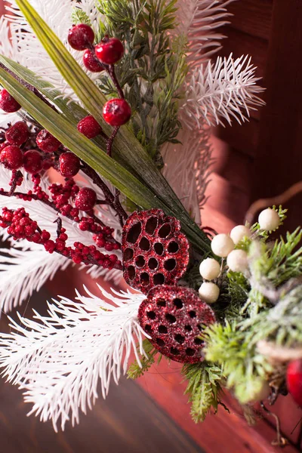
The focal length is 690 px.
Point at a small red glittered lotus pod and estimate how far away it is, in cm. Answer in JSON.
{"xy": [153, 250], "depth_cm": 46.1}
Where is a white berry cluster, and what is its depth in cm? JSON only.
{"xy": [231, 254], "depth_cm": 41.8}
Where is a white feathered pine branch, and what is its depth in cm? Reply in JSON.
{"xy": [222, 92], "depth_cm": 50.0}
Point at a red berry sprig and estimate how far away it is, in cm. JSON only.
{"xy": [98, 65], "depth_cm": 43.3}
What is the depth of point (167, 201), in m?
0.488
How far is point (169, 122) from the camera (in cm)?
51.8
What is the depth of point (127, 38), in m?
0.494
